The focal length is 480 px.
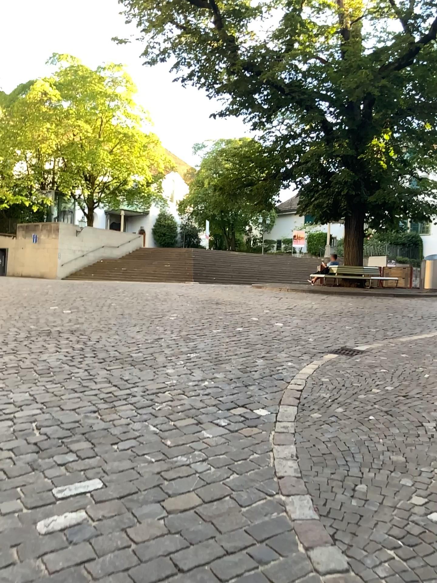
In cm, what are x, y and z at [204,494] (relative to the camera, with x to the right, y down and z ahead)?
(-7, 117, 270)

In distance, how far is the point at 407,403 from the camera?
164 inches

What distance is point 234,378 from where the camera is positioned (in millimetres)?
4961

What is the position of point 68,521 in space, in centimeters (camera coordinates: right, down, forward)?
(-72, 114, 234)

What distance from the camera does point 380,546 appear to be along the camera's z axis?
7.52 feet

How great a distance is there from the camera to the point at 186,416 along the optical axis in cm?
388

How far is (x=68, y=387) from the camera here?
4402mm

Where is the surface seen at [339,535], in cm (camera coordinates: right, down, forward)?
(60, 124, 240)

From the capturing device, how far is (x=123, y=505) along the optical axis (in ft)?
8.25

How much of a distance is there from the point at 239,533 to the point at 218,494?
360mm

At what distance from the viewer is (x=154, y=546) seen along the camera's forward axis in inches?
87.1

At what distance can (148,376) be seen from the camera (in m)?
4.91

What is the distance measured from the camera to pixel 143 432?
3.49m

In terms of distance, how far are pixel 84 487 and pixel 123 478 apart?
0.23 m
